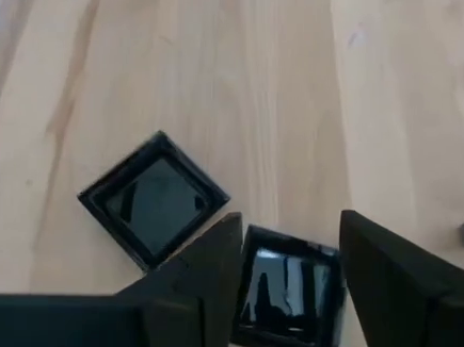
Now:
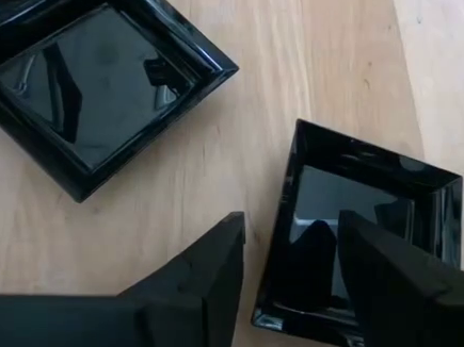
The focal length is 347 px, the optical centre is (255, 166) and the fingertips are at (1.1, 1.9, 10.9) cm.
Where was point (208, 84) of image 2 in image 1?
[214, 206]
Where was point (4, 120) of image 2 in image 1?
[112, 231]
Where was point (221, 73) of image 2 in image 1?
[221, 201]
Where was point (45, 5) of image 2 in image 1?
[133, 165]
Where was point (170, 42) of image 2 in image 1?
[193, 178]
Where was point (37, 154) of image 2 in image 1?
[127, 248]
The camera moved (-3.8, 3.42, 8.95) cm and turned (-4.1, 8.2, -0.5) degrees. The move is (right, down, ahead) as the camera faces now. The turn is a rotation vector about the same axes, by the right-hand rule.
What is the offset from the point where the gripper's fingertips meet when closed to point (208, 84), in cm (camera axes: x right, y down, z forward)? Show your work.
Same point in image 1: (214, 206)
Lens distortion: small
Without the rotation = (214, 206) rotated by (4.1, -8.2, 0.5) degrees = (163, 181)
Parallax in y = 181 - 84 = 97 px
Pixels from centre = 181 - 166 = 15 px
Depth = (focal length * move down - pixels from centre * move ahead) / parallax = (347 * 3.42 - 15 * 8.95) / 97 = (1186.74 - 134.25) / 97 = 1052.49 / 97 = 10.9 cm
Right of the camera = (x - centre x) * depth / focal length = (208 - 255) * 10.9 / 347 = -1.5 cm
Down from the camera = (y - centre y) * depth / focal length = (84 - 166) * 10.9 / 347 = -2.6 cm
Offset = (right, down, depth) - fingertips = (-1.5, -2.6, 10.9) - (1.1, 1.9, 10.9) = (-2.6, -4.5, 0.0) cm
If I closed now, would that point be between the fingertips? no
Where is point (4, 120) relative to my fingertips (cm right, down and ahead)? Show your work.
Same point in image 1: (112, 231)
Lens distortion: small
Without the rotation = (112, 231) rotated by (4.1, -8.2, 0.5) degrees = (51, 208)
Parallax in y = 208 - 120 = 88 px
Pixels from centre = 208 - 166 = 42 px
Depth = (focal length * move down - pixels from centre * move ahead) / parallax = (347 * 3.42 - 42 * 8.95) / 88 = (1186.74 - 375.9) / 88 = 810.84 / 88 = 9.2 cm
Right of the camera = (x - centre x) * depth / focal length = (4 - 255) * 9.2 / 347 = -6.7 cm
Down from the camera = (y - centre y) * depth / focal length = (120 - 166) * 9.2 / 347 = -1.2 cm
Offset = (right, down, depth) - fingertips = (-6.7, -1.2, 9.2) - (1.1, 1.9, 10.9) = (-7.8, -3.1, -1.7) cm
If I closed now, would that point be between the fingertips? no
